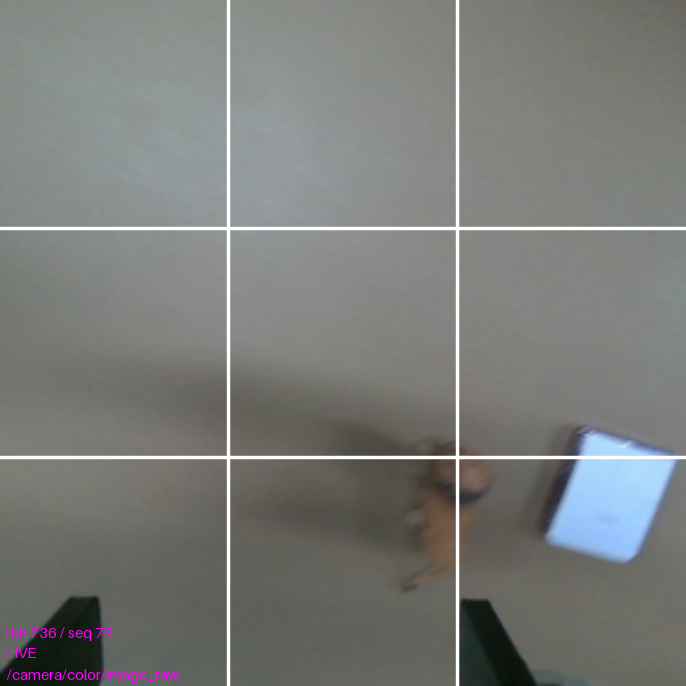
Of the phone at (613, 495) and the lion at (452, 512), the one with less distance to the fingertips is the lion.
